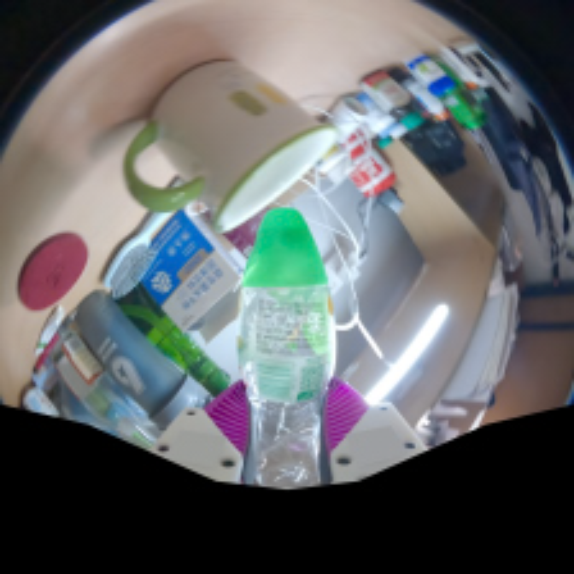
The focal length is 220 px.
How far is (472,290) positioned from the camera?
33.8 cm

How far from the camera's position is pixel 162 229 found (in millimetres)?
262

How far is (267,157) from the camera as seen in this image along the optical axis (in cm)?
8.0

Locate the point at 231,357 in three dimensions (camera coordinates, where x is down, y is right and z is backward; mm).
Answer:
(179, -139, -533)

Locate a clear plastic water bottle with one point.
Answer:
(285,347)

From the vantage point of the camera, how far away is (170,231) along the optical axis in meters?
0.263

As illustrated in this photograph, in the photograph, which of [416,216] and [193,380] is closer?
[193,380]

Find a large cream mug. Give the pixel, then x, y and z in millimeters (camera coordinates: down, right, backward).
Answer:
[226,129], at (-72, -28, -82)

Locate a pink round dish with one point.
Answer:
(52,267)

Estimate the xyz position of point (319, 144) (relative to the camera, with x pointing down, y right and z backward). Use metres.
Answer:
(-0.087, 0.020, -0.118)

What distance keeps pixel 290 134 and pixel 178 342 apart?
0.337 m

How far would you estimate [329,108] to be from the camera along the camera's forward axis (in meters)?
0.286

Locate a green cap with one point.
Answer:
(288,249)

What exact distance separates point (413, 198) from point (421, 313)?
11.18 inches

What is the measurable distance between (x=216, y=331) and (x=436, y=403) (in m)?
0.354

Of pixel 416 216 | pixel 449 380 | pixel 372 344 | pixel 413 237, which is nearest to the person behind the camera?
pixel 449 380

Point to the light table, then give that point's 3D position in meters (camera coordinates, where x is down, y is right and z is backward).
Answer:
(436,257), at (-0.080, 0.422, -0.527)

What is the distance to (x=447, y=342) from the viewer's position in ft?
1.032

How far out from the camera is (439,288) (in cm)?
44.5

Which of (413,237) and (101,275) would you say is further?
(413,237)

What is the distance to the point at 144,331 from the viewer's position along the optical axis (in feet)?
1.025

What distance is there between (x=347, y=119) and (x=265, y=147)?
1.027ft
